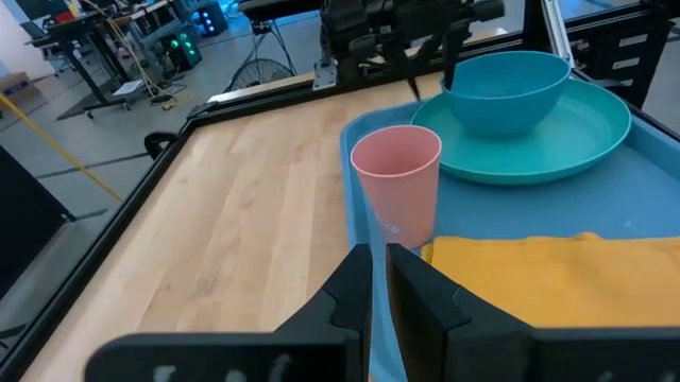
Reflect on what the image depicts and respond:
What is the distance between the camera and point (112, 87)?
14.304 feet

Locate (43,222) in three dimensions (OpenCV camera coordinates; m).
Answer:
(-1.933, 0.177, 2.195)

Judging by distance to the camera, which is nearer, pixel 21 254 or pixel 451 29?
pixel 451 29

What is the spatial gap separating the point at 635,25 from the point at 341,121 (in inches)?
23.00

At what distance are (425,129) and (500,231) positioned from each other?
5.12 inches

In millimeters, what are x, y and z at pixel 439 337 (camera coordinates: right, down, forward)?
(18, 26, 62)

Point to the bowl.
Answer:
(508, 90)

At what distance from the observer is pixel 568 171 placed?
0.356m

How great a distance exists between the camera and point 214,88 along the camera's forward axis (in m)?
3.730

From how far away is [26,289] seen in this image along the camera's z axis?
1.860 metres

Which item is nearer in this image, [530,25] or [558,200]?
[558,200]

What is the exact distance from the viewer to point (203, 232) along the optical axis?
468 mm

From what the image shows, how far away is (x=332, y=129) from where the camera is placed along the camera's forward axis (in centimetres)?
60.3

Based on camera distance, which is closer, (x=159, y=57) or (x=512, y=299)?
(x=512, y=299)

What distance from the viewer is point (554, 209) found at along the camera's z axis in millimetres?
351

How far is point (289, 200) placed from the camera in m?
0.477

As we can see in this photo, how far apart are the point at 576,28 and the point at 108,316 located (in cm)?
89.6

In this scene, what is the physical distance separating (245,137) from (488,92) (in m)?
0.432
